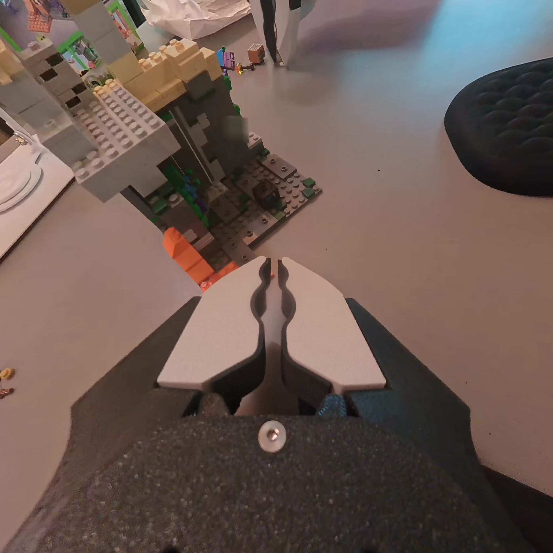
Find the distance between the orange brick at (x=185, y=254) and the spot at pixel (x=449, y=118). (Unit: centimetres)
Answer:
24.3
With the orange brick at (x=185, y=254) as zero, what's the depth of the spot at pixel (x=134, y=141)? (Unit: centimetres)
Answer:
-5.7
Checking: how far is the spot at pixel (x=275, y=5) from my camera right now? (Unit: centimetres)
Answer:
24.8
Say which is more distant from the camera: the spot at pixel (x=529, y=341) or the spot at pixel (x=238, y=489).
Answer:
spot at pixel (x=529, y=341)
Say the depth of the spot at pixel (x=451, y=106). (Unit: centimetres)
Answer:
19.7
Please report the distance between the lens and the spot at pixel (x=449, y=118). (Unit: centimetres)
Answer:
19.6
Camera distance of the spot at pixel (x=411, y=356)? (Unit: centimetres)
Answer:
7.2
